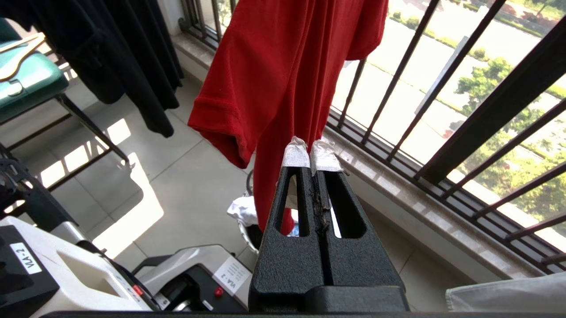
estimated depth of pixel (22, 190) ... 621 millimeters
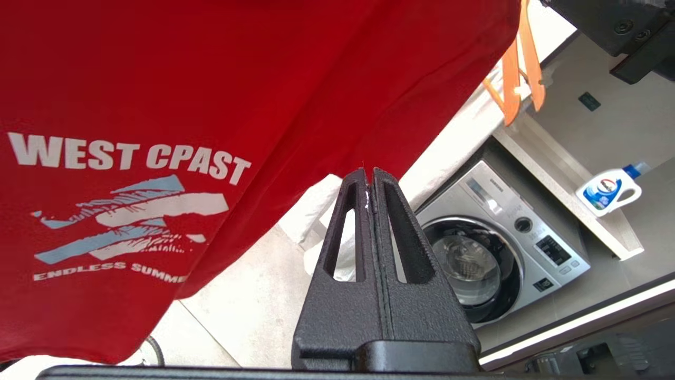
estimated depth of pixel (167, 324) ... 1088 millimeters
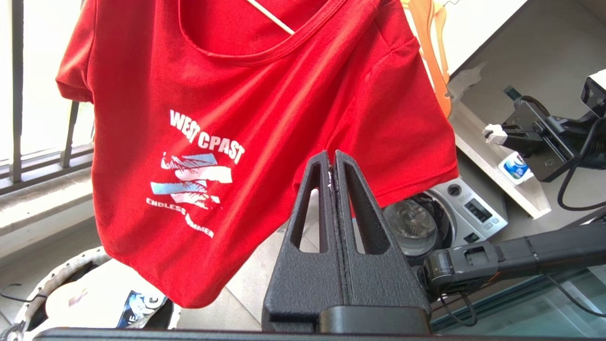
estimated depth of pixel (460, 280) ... 597 millimeters
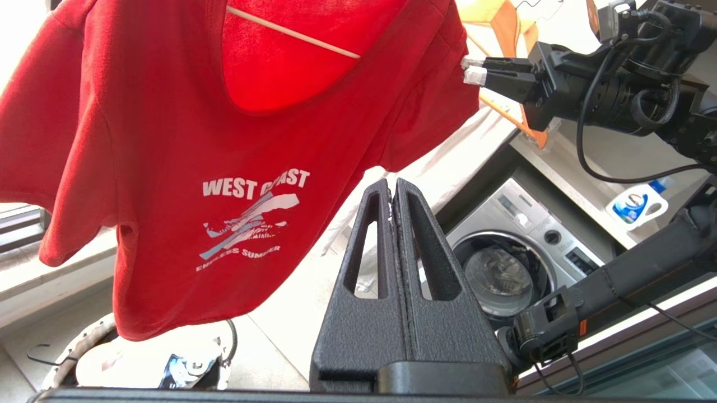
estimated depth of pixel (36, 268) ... 778 millimeters
